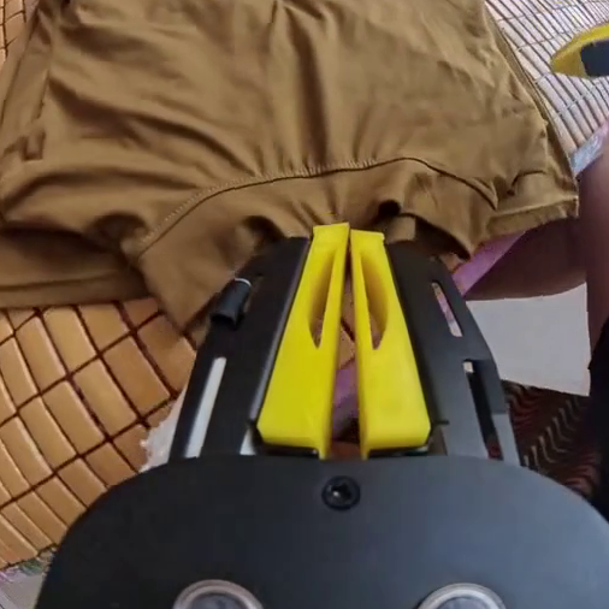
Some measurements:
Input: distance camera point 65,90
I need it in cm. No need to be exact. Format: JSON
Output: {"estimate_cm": 16}
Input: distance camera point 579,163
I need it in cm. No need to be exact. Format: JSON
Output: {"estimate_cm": 24}
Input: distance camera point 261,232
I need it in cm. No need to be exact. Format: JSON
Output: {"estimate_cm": 17}
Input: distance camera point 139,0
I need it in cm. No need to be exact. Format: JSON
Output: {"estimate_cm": 18}
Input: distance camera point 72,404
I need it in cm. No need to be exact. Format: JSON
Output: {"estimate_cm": 17}
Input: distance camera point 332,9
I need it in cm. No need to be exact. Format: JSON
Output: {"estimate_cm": 19}
